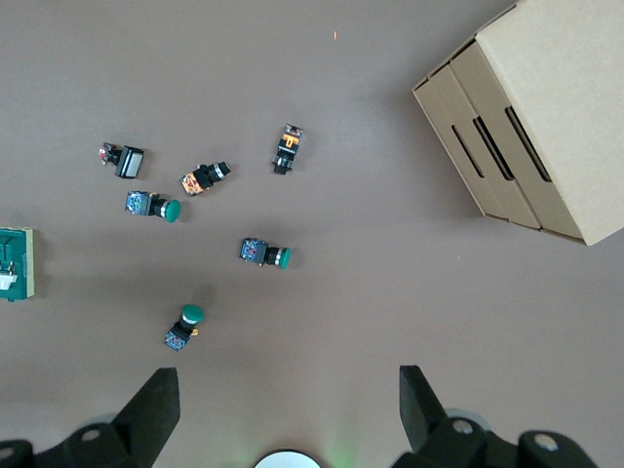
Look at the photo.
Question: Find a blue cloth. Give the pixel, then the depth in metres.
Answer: blue cloth not visible

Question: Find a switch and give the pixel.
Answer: 17,264

